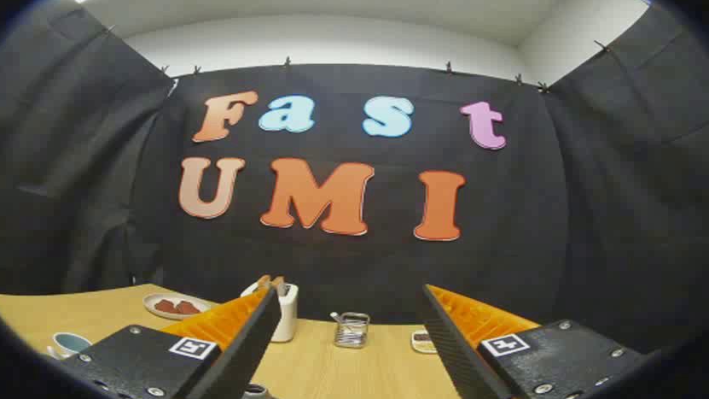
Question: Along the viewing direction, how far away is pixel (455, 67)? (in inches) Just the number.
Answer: 48.2

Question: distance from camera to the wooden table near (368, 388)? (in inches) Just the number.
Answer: 17.5

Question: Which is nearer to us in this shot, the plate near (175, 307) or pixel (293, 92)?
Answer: plate near (175, 307)

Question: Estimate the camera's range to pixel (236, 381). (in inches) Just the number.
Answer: 2.8

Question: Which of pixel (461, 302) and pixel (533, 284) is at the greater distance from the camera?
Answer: pixel (533, 284)

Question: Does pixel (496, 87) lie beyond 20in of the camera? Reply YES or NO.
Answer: YES

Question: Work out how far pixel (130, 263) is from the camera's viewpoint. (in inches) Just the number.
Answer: 34.4

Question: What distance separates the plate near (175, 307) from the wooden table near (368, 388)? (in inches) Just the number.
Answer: 25.3

